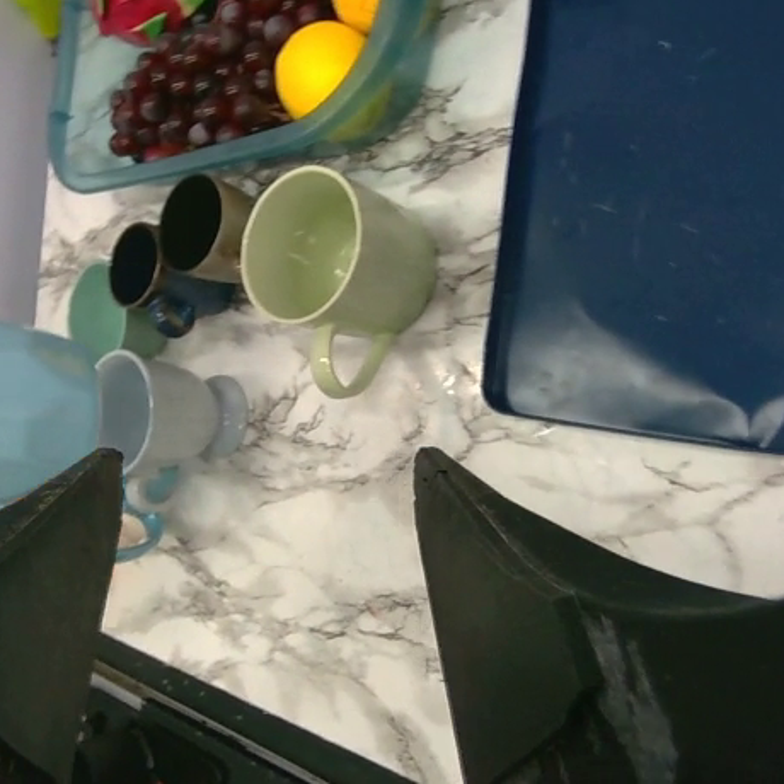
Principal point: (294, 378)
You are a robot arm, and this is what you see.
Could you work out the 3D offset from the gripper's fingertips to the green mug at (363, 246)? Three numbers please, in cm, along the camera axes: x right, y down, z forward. (4.1, -8.7, 19.1)
